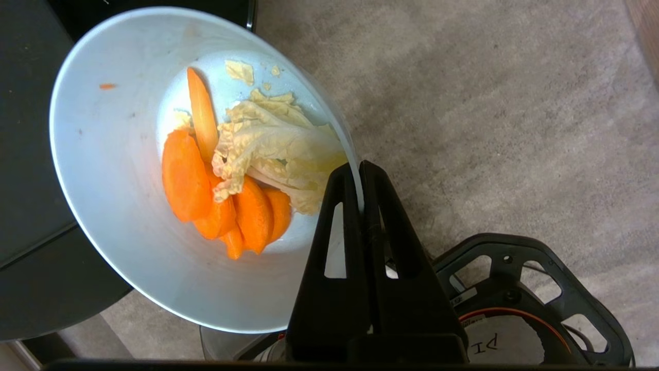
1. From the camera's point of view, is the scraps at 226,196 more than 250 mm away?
No
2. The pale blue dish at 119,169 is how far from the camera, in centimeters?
15.2
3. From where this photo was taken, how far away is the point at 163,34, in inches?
4.6
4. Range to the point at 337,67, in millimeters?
706
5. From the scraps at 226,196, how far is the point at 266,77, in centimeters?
5.4
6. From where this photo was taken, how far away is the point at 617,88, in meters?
0.642
